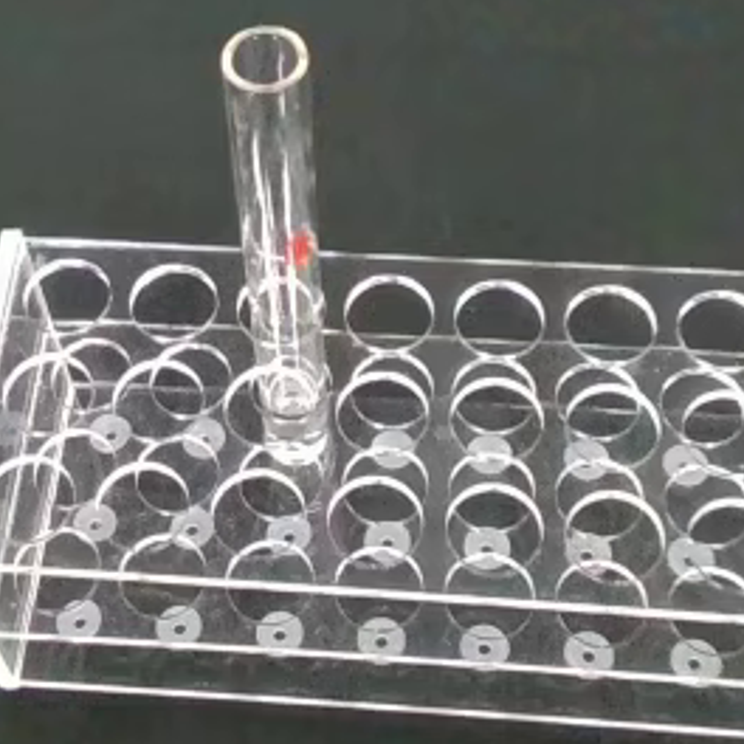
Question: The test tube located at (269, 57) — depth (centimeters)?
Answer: 32.3 centimeters

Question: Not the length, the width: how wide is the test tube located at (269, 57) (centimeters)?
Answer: 1.5 centimeters

